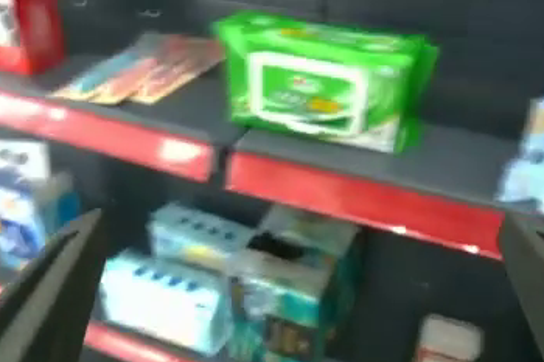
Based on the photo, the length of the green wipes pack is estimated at 18.9cm.
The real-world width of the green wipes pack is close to 10.6cm.
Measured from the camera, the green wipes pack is 46.9cm away.
